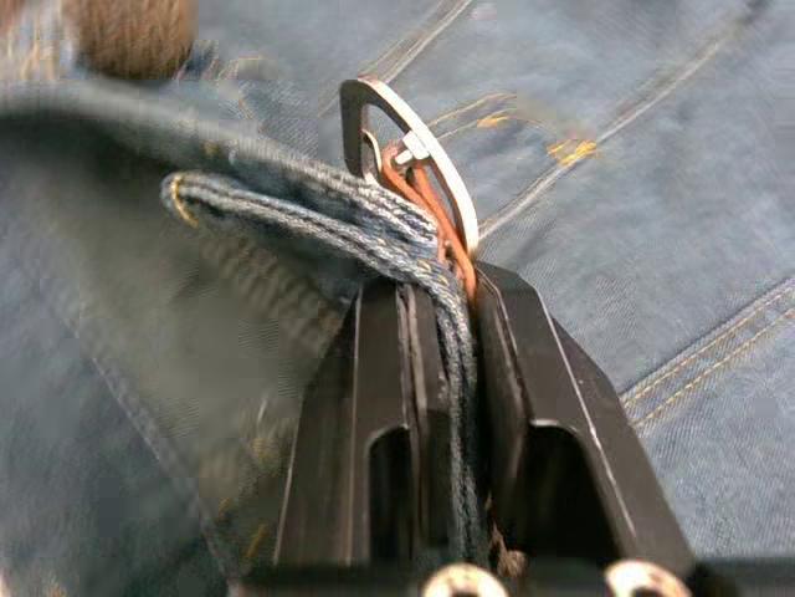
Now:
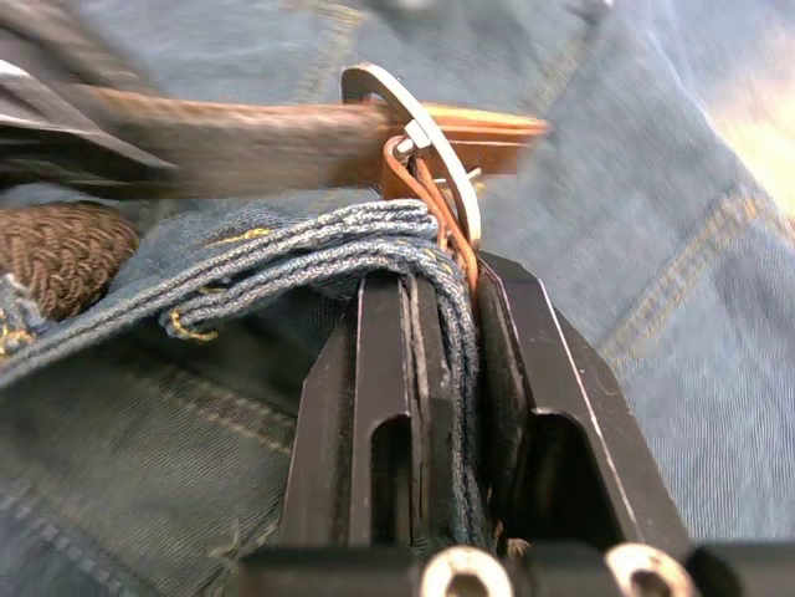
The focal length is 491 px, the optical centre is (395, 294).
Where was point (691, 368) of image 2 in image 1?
[790, 396]
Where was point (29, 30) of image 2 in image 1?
out of view
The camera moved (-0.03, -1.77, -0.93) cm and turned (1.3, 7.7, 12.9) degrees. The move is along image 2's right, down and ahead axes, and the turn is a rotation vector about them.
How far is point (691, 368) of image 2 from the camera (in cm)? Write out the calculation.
Match in image 1: (790, 396)
Lens distortion: small
With the camera's turn undone = (790, 396) rotated by (-1.3, -7.7, -12.9) degrees = (705, 322)
Shift in y = 322 - 368 = -46 px
Pixels from centre = 322 - 294 = 28 px
Depth = (focal length * move down - pixels from centre * move ahead) / shift = (491 * (-1.77) - 28 * (-0.93)) / (-46) = (-869.07 - (-26.04)) / (-46) = -843.03 / (-46) = 18.3 cm
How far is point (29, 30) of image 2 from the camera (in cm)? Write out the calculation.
Match in image 1: out of view, so can't triangulate
Depth by eye ≈ 9.3 cm
